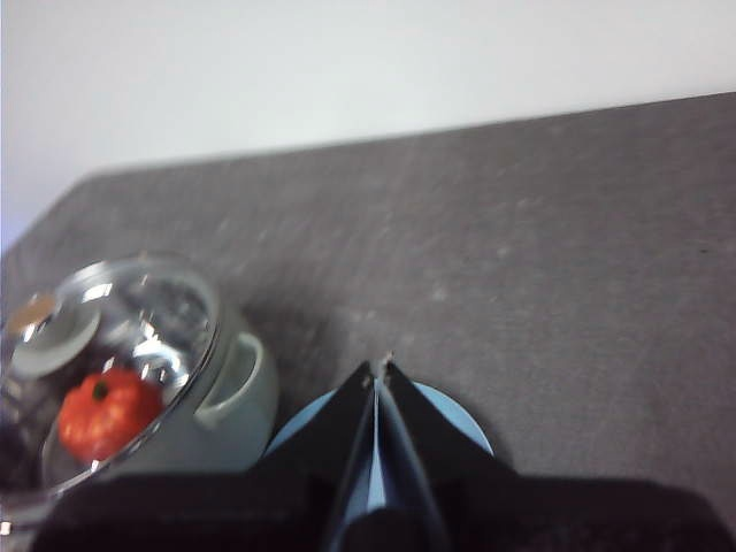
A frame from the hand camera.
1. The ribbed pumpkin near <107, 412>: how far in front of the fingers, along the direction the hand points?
22 centimetres
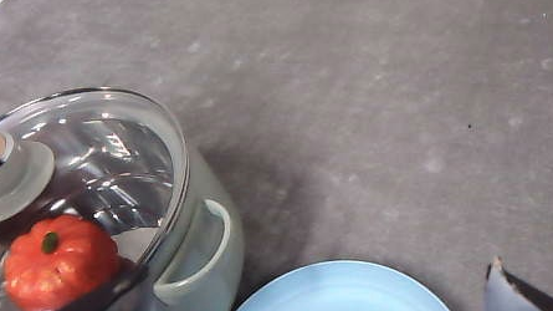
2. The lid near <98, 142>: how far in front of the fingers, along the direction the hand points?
33 centimetres
